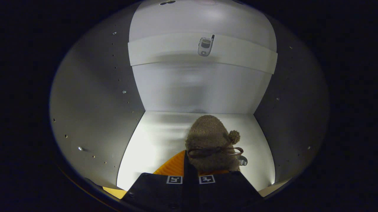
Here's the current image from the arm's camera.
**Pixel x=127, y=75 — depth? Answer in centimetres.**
16.6 cm, roughly.

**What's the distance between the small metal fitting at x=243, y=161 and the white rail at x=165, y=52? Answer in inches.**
Best guess: 11.1 in.

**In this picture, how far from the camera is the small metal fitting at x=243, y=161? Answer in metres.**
It's 0.144 m away.

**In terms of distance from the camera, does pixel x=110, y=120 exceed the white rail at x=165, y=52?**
no

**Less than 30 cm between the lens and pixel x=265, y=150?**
yes

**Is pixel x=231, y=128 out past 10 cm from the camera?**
yes

